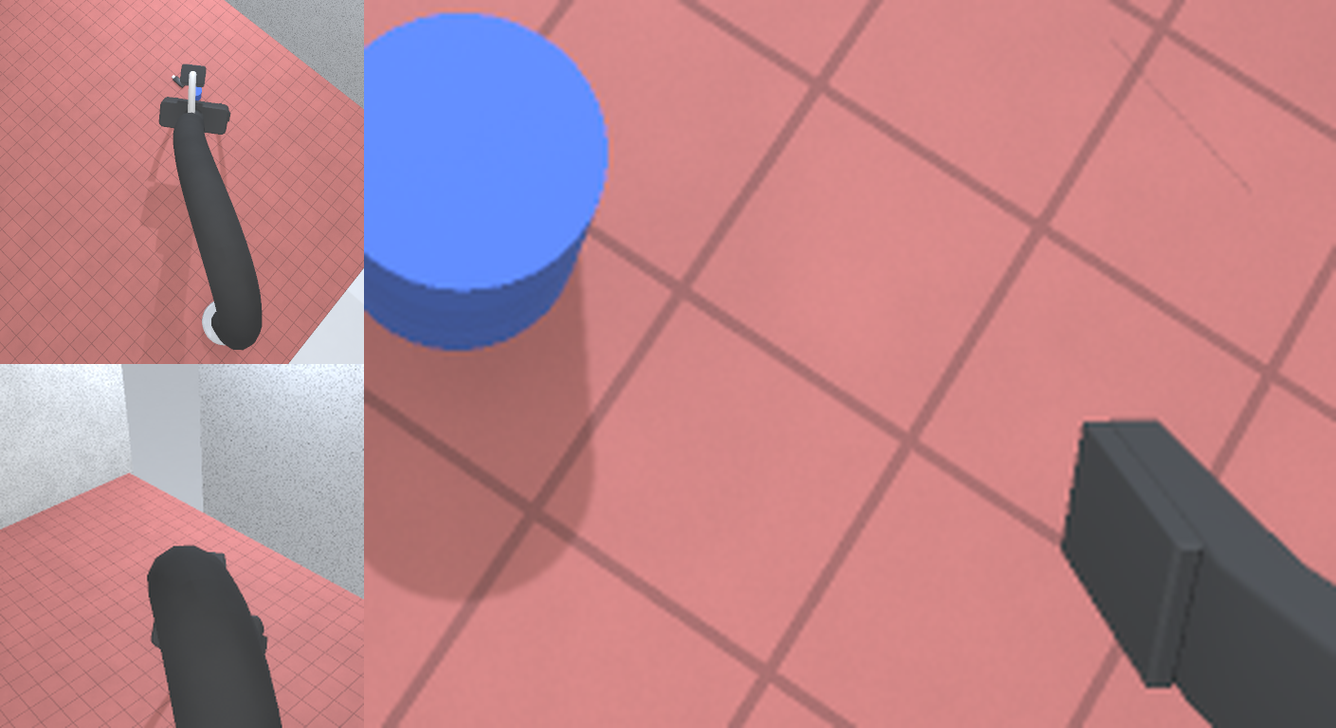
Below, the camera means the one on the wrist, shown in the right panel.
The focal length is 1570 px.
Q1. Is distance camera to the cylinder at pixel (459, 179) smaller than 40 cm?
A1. Yes

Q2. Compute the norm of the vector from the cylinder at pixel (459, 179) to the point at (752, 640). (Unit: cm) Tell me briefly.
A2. approx 6.5 cm

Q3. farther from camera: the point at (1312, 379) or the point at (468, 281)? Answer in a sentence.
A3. The point at (1312, 379) is the farther one.

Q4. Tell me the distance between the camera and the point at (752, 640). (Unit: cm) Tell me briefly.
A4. Depth: 18.4 cm.

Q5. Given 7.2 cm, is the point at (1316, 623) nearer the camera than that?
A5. No

